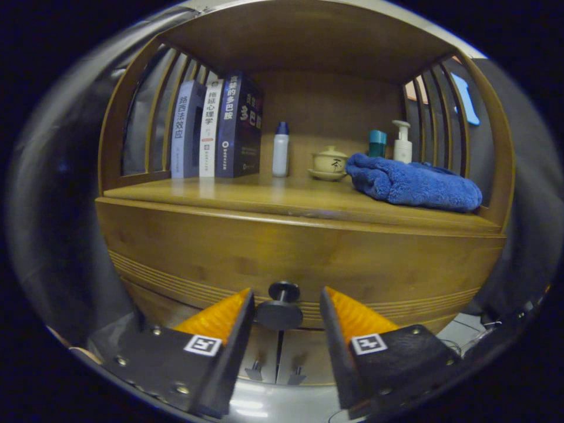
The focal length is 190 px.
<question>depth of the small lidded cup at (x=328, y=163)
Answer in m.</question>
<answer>0.360 m</answer>
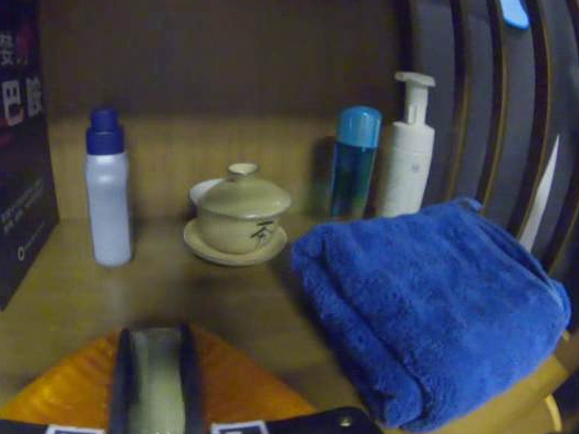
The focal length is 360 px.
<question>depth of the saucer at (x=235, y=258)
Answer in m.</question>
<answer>0.277 m</answer>
